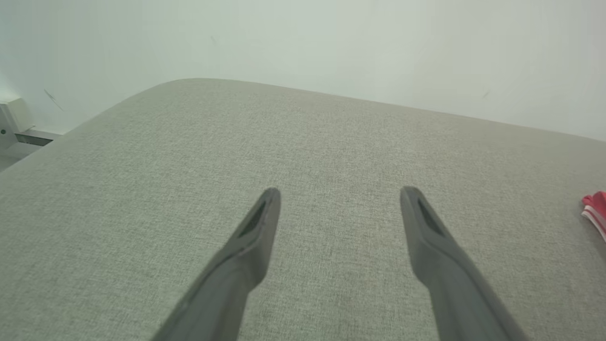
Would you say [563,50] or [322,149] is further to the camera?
[563,50]

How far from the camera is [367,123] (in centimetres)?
38.2

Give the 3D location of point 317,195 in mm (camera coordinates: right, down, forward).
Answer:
(13, 22, 258)

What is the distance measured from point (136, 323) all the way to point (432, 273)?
0.180 m

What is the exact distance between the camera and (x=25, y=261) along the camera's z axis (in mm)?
206

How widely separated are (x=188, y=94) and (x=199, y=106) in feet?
0.178

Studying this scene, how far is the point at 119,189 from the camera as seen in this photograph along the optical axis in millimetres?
266

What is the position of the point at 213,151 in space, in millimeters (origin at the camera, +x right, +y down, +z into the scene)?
(-91, -19, 314)

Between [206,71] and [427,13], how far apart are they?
0.482 metres

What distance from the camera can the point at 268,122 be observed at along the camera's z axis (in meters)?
0.369

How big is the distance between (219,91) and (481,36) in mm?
503

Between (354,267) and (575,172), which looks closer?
(354,267)

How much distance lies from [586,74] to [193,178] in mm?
751

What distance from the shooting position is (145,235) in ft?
0.743

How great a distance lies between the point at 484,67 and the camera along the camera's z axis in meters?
0.576

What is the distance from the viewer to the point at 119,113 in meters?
0.399

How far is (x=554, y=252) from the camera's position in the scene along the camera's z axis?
210mm

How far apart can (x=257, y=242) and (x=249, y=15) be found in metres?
0.638

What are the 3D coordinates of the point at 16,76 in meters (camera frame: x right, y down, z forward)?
(-0.729, -0.240, 0.799)

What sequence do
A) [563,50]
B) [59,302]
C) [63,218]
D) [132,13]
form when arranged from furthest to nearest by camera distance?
[132,13] → [563,50] → [63,218] → [59,302]

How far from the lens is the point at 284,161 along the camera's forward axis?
0.977 ft

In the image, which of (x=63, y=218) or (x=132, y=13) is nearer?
(x=63, y=218)

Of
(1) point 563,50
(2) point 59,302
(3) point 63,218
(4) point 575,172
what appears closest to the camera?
(2) point 59,302
